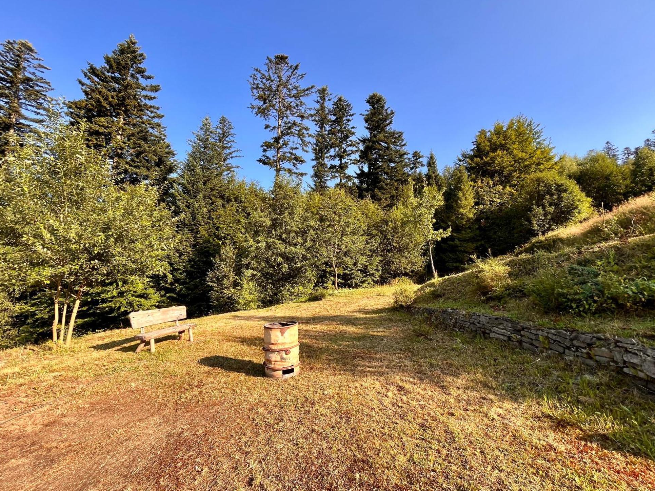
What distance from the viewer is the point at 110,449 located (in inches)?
109

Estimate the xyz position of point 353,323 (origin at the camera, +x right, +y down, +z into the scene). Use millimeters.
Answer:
(790, 2380, 7889)

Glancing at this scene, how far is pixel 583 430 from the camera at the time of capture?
2.59 m

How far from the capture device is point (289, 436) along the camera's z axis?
9.14 feet

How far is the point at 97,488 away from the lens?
222 cm

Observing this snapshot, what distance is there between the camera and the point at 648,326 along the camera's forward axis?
3274 millimetres

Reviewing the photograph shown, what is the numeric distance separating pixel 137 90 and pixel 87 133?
546 centimetres

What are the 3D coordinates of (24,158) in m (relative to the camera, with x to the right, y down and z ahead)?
(-7.42, -2.14, 6.35)

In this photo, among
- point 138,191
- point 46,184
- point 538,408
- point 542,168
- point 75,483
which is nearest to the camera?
point 75,483

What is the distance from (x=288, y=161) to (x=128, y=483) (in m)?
21.2

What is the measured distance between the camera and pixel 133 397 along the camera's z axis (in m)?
3.92

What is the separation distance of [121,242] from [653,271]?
35.5ft

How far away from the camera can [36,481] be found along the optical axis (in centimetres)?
234

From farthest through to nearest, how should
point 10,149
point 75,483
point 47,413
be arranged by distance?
point 10,149, point 47,413, point 75,483

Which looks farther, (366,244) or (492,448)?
(366,244)

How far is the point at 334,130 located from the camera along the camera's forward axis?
2776 cm

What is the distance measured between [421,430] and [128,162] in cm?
2477

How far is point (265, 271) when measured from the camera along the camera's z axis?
604 inches

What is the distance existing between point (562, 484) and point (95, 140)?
81.1 ft

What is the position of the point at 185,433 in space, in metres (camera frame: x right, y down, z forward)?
(-1.63, 2.15, 2.95)

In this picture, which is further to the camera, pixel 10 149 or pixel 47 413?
pixel 10 149

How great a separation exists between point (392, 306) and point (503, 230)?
16.9m
